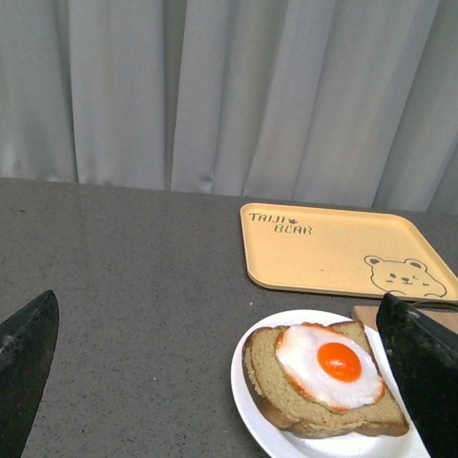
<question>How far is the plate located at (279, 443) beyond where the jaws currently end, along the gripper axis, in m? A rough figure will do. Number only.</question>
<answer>0.11</answer>
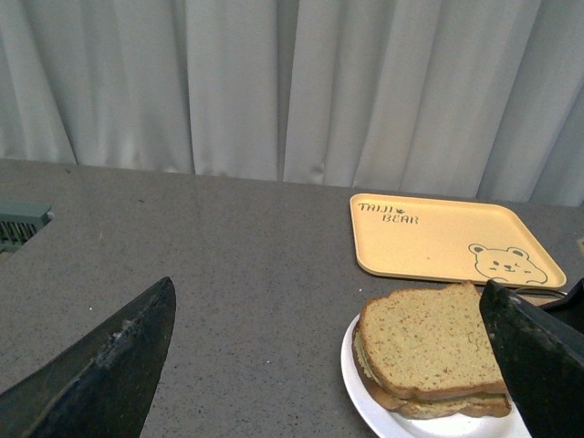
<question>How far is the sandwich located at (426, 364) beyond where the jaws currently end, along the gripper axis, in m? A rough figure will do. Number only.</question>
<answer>0.14</answer>
